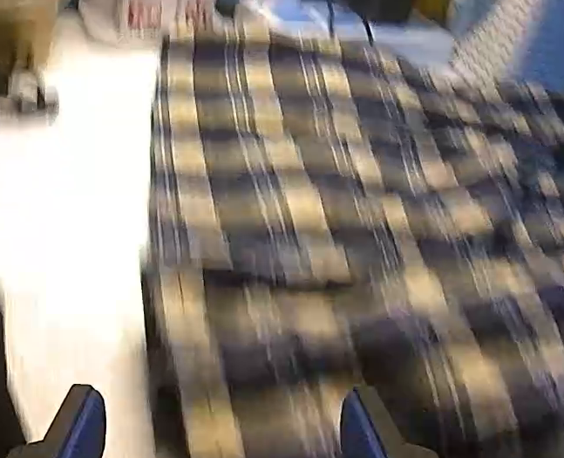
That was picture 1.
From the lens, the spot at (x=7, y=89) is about 262 mm away.
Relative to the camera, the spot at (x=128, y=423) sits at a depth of 163 mm.
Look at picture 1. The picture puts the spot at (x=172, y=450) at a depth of 160 mm.
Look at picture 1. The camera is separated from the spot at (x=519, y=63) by 398 mm.
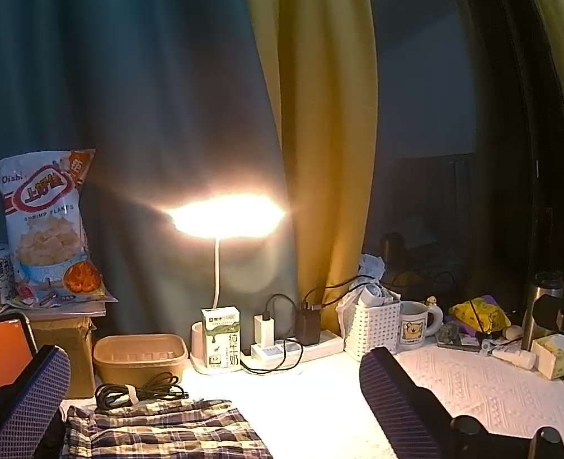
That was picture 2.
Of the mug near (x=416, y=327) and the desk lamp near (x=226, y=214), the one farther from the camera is the mug.
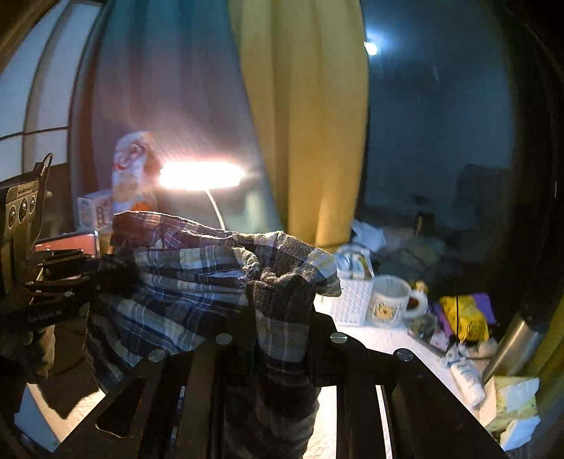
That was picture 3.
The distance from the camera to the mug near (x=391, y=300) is 383 mm.
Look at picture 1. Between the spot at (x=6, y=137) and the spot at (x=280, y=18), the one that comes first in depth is the spot at (x=6, y=137).
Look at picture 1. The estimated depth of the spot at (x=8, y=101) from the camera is 260 mm.
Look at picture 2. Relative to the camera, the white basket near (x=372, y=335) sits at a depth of 640 mm.
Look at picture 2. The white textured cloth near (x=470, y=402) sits 461 mm from the camera.
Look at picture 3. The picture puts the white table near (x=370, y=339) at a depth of 376 mm.
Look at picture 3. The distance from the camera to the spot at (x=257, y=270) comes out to 111 mm.
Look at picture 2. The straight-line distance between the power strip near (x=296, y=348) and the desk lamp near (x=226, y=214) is 310 mm.
